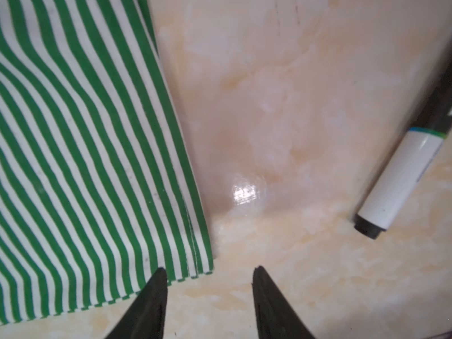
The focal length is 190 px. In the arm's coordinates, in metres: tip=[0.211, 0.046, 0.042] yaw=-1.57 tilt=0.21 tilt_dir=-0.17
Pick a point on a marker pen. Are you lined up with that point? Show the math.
Marker pen: pixel (397, 181)
Where the gripper would land: (204, 237)
Offset right in the picture ≈ 0.113 m
Offset up in the picture ≈ 0.038 m
Picture right, in the arm's axes = (cos(yaw), sin(yaw)) = (cos(-1.57), sin(-1.57)) = (0.001, -1.000)
Picture up, in the arm's axes = (-sin(yaw), cos(yaw)) = (1.000, 0.001)
Move = offset right × picture right + offset up × picture up = 0.113 × (0.001, -1.000) + 0.038 × (1.000, 0.001) = (0.038, -0.113) m
Goal = tip + move = (0.211, 0.046) + (0.038, -0.113) = (0.249, -0.067) m
Length of the move = √(0.038² + (-0.113)²) = 0.119 m
Lined up (within 0.02 m)? 0.119 ≥ 0.02, so no
